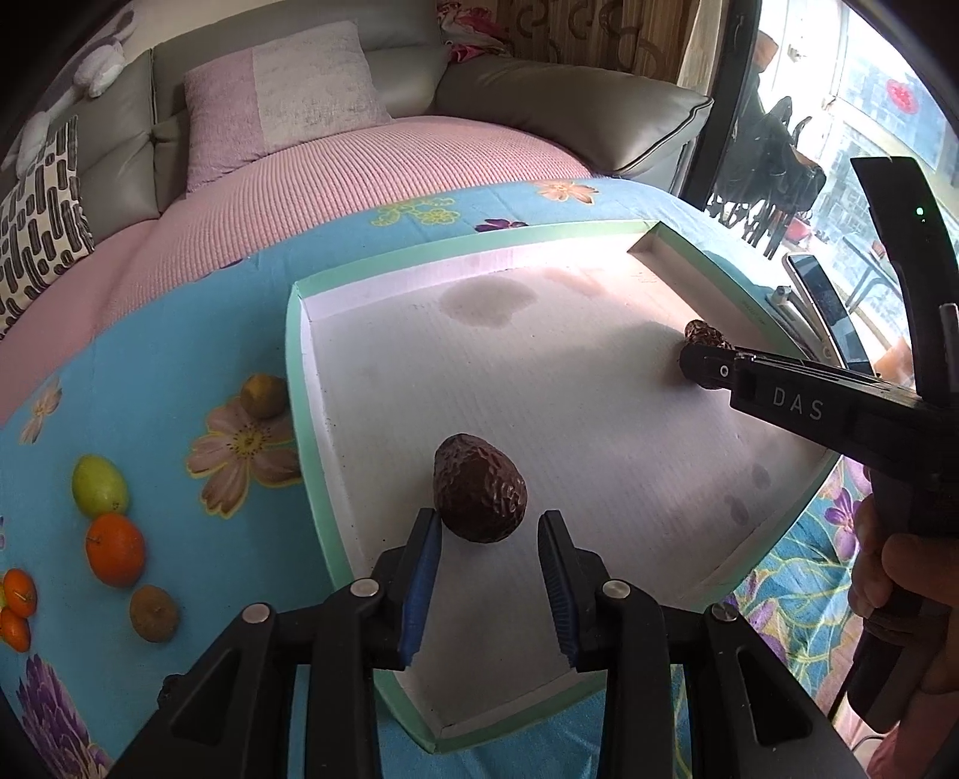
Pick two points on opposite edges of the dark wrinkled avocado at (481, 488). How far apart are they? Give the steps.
Actual span ≈ 3.1 cm
Edge pixels: (433, 488), (526, 488)
Span in the image = 526 - 433 = 93 px
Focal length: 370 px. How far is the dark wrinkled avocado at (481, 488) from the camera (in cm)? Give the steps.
Depth = focal length · actual span / span in the image = 370 · 3.1 / 93 = 12.3 cm
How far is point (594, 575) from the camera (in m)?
0.085
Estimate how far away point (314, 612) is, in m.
0.072
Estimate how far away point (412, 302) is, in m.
0.217
